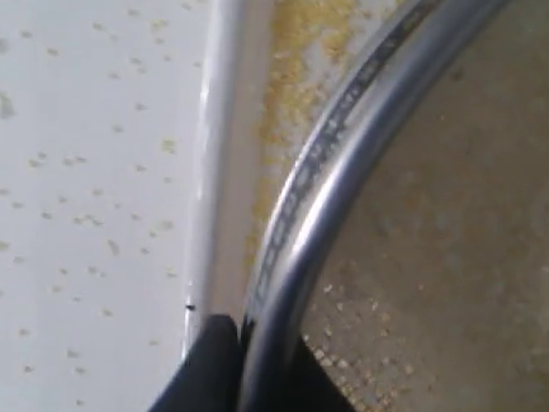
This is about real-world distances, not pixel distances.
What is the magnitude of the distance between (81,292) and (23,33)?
7.3 centimetres

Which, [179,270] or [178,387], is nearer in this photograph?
[178,387]

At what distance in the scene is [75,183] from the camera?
17.1 centimetres

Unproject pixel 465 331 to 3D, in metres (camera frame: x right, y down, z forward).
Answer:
(0.042, 0.027, 0.140)

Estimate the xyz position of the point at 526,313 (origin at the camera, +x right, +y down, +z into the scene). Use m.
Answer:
(0.056, 0.024, 0.143)

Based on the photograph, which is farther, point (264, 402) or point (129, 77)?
point (129, 77)

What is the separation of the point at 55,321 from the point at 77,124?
5.7cm

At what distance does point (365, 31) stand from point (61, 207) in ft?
0.323

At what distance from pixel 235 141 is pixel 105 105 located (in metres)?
0.037

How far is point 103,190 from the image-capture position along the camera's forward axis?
0.173 metres

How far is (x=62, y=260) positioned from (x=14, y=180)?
0.026 m

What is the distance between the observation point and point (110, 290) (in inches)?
7.06

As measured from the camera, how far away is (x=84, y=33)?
0.165 metres

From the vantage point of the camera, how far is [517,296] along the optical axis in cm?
14.2

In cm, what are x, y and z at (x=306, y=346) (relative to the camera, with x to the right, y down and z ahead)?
(0.5, 2.3, 10.2)

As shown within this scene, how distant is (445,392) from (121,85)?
11.2 centimetres

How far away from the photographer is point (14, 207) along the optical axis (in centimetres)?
16.9

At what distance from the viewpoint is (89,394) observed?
184mm

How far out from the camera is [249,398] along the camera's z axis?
89 mm

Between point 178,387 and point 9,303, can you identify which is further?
point 9,303

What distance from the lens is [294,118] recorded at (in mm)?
176
